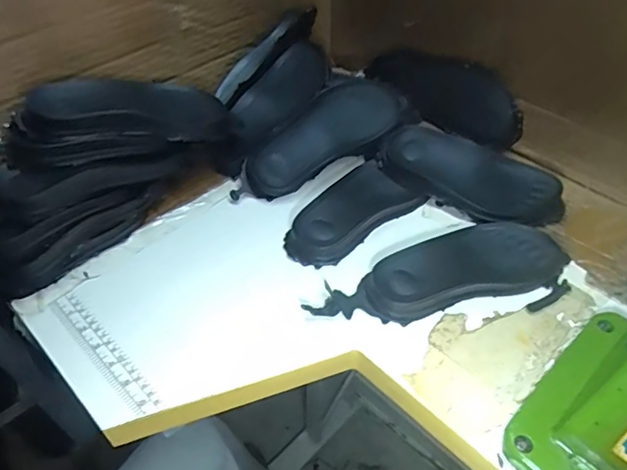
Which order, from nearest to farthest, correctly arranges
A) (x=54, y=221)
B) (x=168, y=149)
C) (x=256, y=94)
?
1. (x=54, y=221)
2. (x=168, y=149)
3. (x=256, y=94)

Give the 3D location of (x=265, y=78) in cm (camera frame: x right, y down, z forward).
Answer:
(-6.2, -20.2, 66.3)

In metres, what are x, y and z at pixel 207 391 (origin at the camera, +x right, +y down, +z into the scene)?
(-0.091, 0.135, 0.444)

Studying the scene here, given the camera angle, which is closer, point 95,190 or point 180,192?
point 95,190

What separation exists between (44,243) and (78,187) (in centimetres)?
6.4

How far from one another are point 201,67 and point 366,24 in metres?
0.230

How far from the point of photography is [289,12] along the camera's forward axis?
680 millimetres

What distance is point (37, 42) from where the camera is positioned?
543 millimetres

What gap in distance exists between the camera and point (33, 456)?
3.251 feet

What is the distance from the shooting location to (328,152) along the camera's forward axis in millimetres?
620

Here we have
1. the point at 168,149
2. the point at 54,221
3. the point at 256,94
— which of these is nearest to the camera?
the point at 54,221

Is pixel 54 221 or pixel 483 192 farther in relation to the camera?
pixel 483 192

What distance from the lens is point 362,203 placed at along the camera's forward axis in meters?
0.585

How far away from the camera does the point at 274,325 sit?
492 millimetres

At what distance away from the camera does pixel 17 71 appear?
0.542 meters

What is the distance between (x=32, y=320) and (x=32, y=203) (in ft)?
0.385

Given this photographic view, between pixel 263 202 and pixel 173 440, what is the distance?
304mm

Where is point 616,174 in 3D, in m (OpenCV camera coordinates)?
(0.352, -0.071, 0.599)

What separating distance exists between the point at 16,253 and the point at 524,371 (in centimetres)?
48.6

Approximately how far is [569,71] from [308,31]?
13.17 inches

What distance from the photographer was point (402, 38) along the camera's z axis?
0.677 meters

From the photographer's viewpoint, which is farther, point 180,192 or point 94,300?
point 180,192

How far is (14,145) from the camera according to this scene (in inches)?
20.48
